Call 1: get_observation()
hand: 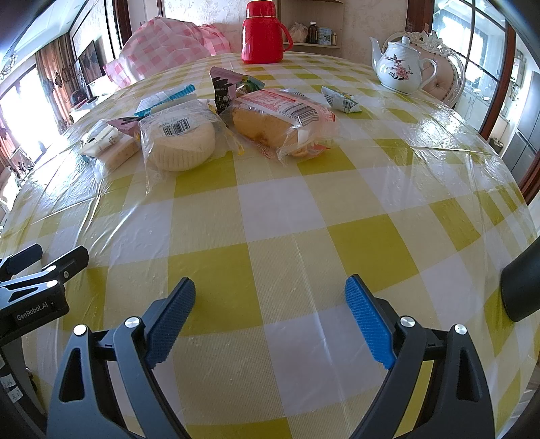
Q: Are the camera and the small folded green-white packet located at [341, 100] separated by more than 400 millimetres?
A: no
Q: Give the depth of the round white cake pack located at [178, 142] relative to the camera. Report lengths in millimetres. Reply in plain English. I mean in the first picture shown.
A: About 155 millimetres from the camera.
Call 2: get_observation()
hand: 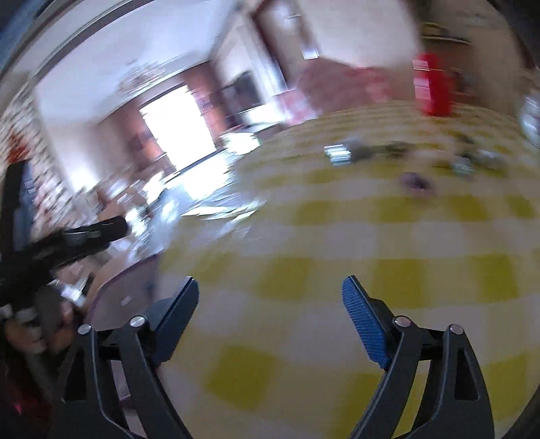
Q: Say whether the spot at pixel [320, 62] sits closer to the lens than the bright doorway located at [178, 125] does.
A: yes
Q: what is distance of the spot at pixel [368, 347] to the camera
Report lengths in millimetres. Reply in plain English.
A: 70 millimetres or so.
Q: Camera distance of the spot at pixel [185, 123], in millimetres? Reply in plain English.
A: Roughly 4351 millimetres.
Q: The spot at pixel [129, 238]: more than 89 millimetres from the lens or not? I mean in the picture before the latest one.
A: yes
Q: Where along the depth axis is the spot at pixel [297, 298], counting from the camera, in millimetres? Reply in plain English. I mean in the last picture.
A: 197 millimetres.
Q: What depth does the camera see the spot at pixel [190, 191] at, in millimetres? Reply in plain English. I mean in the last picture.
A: Approximately 3355 millimetres.
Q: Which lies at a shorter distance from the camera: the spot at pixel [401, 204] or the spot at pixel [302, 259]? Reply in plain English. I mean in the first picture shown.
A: The nearer one is the spot at pixel [302, 259].
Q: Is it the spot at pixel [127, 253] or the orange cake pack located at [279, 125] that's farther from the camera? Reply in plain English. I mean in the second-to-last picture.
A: The orange cake pack located at [279, 125] sits farther back.
